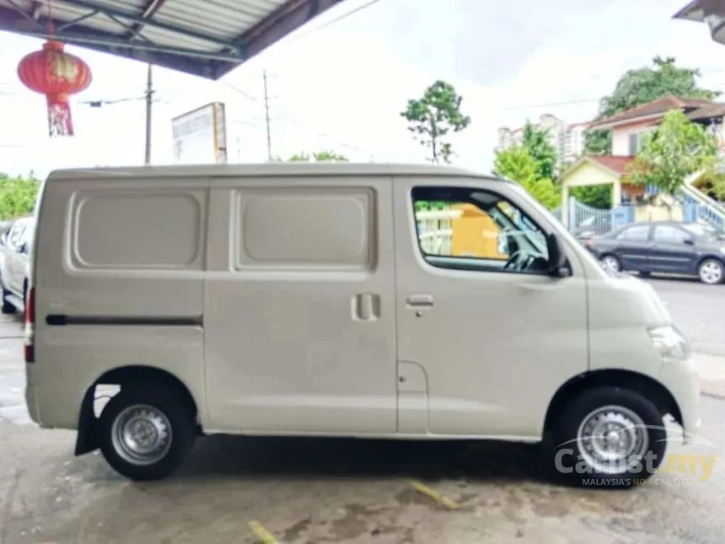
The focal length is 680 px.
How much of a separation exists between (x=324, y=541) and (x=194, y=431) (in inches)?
47.5

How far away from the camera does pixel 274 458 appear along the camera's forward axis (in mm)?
4586

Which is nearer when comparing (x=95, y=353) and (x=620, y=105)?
(x=95, y=353)

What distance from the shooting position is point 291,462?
4500 mm

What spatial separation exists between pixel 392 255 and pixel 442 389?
32.1 inches

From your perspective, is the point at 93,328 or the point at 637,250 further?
the point at 637,250

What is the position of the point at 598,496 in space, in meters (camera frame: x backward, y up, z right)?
(-3.88, -1.28, 1.35)

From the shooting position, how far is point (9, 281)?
1047cm

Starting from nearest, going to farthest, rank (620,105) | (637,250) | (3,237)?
(3,237) < (637,250) < (620,105)

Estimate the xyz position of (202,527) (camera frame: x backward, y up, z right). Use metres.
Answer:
(-3.59, -1.35, -0.84)

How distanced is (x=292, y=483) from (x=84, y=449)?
1.30m

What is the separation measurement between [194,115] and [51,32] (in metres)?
1.94

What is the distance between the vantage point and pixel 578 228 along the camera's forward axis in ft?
70.1

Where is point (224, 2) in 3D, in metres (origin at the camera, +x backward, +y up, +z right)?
(-6.81, 2.70, -1.38)

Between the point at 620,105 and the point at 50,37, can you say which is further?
the point at 620,105

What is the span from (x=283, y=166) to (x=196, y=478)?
201cm

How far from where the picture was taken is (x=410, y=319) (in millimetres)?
3885

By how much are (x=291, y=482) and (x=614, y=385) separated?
2014mm

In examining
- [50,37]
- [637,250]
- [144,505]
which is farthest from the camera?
[637,250]

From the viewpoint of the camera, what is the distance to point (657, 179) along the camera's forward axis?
19.3 metres

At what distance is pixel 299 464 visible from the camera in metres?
4.46

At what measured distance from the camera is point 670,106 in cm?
2634

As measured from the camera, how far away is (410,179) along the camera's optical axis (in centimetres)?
400
